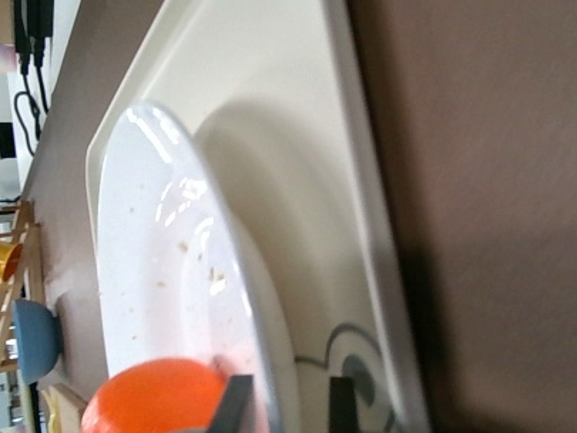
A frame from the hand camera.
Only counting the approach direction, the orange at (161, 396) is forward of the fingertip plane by 0.045 m.
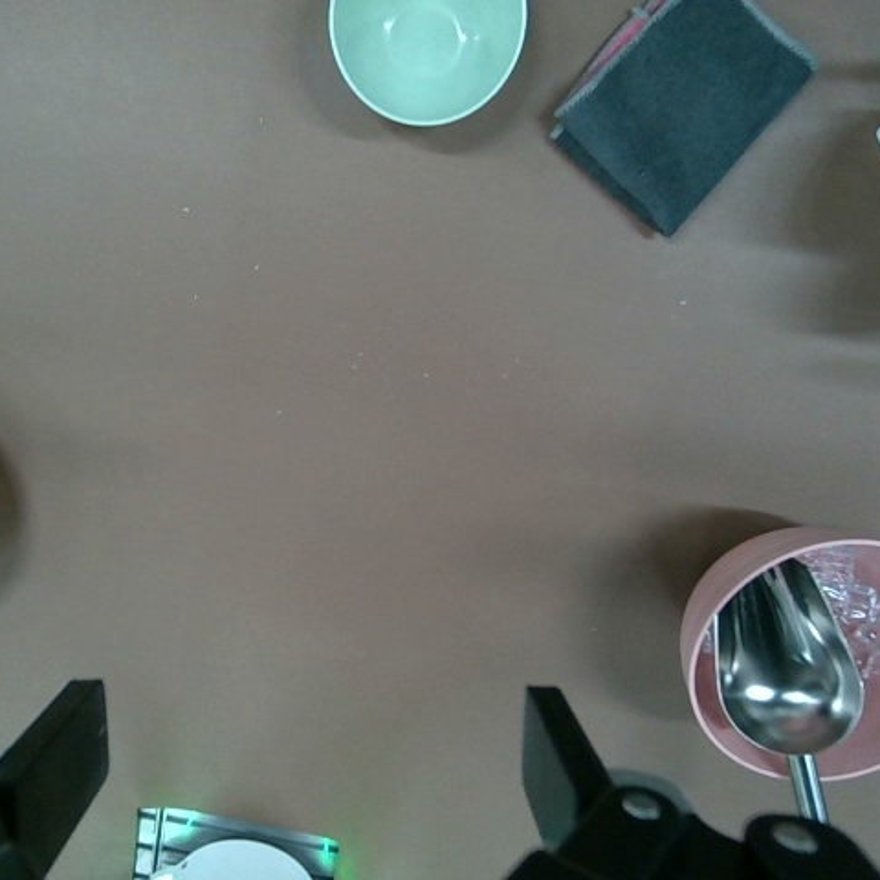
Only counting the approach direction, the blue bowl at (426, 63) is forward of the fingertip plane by 0.349 m.
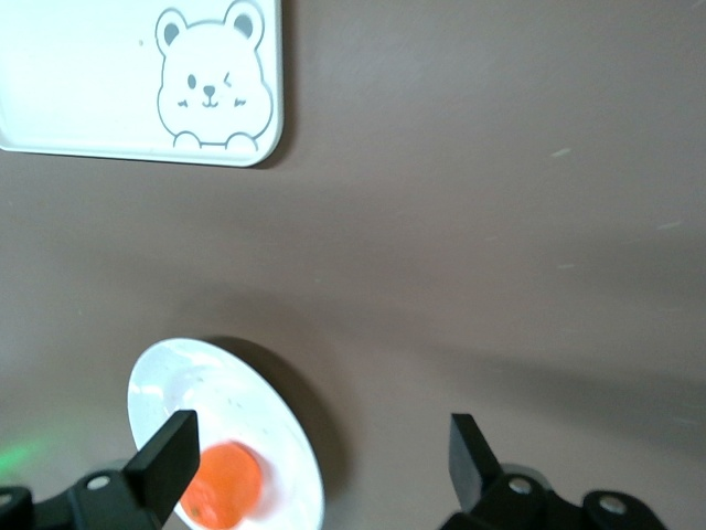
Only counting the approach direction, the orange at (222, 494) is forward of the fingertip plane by 0.183 m.
